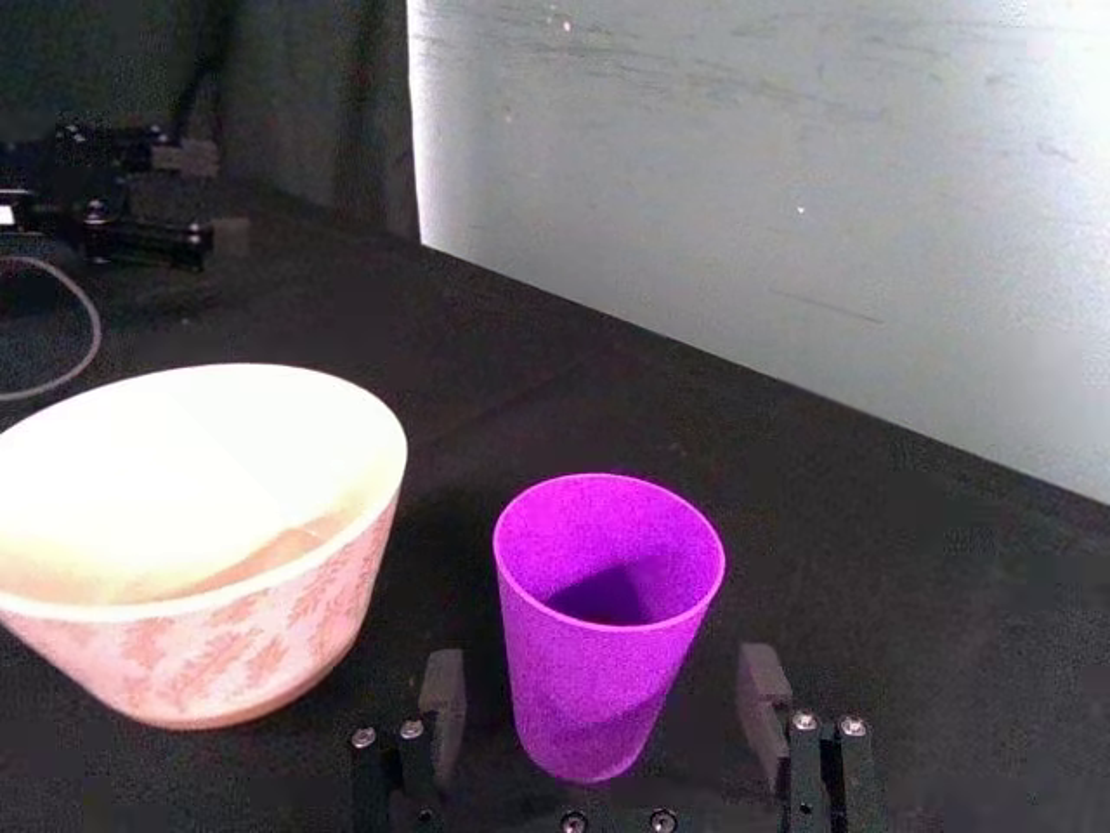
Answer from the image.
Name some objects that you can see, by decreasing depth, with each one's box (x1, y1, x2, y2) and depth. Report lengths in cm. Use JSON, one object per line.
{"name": "pink patterned bowl", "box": [0, 364, 408, 729], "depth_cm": 27.2}
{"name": "purple plastic cup", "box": [493, 474, 725, 783], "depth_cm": 23.2}

